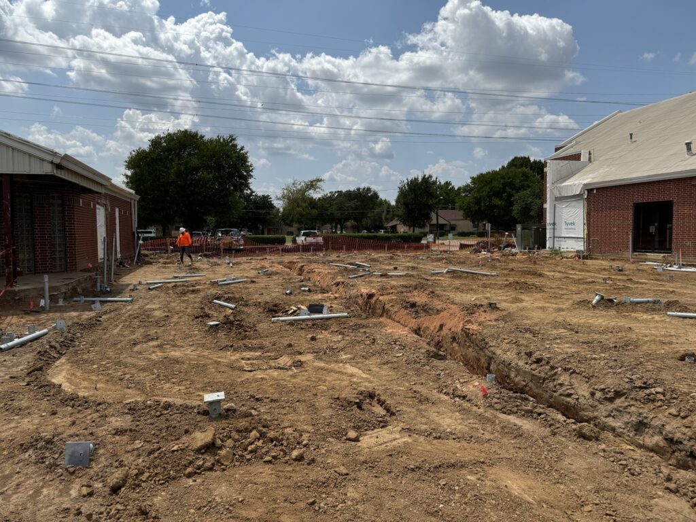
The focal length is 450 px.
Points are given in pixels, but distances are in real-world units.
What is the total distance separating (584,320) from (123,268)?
1798cm

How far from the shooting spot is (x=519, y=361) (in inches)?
225

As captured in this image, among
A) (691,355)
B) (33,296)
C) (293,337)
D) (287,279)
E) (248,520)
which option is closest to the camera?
(248,520)

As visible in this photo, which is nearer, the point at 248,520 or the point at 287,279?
the point at 248,520

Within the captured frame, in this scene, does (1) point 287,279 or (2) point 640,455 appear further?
(1) point 287,279

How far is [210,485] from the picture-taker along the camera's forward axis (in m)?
3.19

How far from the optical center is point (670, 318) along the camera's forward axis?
783cm

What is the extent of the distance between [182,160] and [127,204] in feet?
71.2

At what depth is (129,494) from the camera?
3072mm

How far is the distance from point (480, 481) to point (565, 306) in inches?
266

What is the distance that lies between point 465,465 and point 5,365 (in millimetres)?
5993

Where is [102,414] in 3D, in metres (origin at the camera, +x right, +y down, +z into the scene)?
(-2.37, 1.48, 4.39)

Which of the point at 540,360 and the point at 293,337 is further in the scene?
the point at 293,337

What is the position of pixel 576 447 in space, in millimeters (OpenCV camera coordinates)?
(2010, 1644, 3994)

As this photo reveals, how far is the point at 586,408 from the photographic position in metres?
4.60

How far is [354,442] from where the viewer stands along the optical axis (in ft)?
12.9

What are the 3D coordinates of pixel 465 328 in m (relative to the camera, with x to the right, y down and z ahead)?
(1.84, 1.06, 7.09)

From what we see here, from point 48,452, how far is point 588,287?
12239mm

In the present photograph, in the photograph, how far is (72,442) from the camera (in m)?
3.60

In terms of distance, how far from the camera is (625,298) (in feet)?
30.5

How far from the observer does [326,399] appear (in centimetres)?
487

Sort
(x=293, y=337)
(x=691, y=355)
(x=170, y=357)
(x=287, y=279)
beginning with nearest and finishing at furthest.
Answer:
(x=691, y=355) → (x=170, y=357) → (x=293, y=337) → (x=287, y=279)

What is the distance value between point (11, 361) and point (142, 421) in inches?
133
